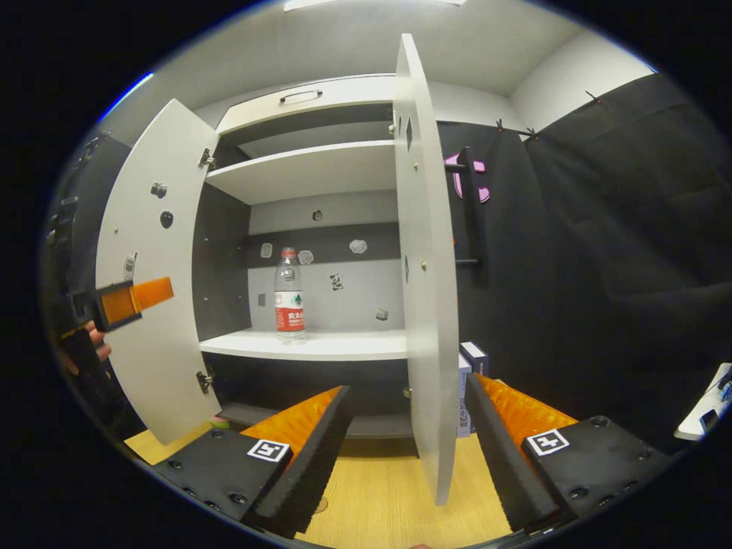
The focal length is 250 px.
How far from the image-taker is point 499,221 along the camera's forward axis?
799mm

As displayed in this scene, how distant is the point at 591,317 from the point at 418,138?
3.201 feet

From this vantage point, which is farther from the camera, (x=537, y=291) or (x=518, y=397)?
(x=537, y=291)

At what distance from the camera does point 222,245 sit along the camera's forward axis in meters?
0.607

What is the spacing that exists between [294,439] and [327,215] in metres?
0.750

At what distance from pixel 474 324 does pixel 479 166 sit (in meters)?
0.716

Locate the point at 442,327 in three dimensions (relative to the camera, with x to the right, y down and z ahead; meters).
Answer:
(0.051, 0.041, 0.155)

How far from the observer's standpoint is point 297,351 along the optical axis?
455mm

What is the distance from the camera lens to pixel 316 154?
0.452 m

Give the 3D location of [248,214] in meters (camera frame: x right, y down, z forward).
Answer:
(-0.413, -0.232, 0.752)

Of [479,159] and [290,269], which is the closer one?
[290,269]

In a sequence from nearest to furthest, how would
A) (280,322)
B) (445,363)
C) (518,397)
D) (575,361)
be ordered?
(518,397) → (445,363) → (280,322) → (575,361)

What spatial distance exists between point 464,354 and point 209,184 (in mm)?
854

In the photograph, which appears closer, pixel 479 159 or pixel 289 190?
pixel 289 190

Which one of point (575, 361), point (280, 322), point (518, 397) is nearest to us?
point (518, 397)

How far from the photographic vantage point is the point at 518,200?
0.789 meters

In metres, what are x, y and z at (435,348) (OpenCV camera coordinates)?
(0.050, 0.061, 0.164)

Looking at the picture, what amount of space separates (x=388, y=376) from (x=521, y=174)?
1.029m

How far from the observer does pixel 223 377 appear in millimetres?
529

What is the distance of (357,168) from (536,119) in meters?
1.692

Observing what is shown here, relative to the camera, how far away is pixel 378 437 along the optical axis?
0.412 m

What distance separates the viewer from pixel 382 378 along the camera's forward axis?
0.709 m

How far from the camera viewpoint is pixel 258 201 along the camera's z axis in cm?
71.6
